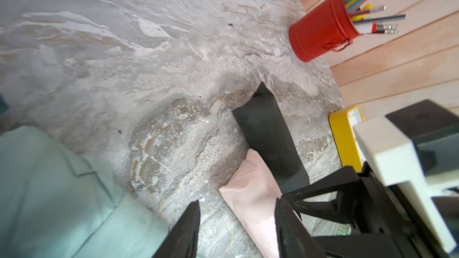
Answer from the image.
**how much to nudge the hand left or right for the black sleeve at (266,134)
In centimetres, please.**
right: 3.9 cm

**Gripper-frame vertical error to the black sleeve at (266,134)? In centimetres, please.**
down: 4.3 cm

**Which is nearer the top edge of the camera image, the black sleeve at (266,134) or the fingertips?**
the black sleeve at (266,134)

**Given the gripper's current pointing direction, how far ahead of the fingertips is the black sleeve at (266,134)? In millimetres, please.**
about 130 mm

